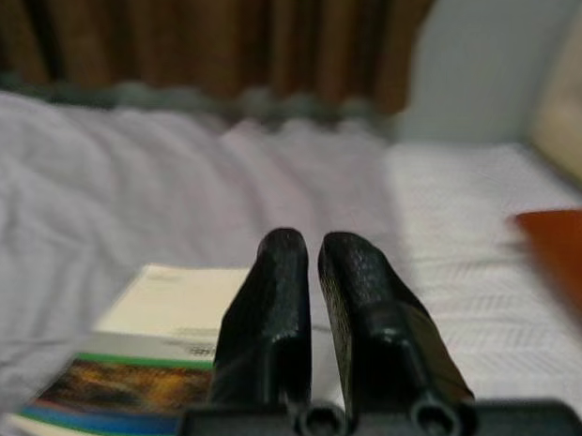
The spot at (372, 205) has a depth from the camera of seventy-three centimetres.
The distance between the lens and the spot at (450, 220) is seventy-three centimetres.
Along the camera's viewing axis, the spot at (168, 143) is ninety centimetres out.
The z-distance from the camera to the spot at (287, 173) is eighty-one centimetres.
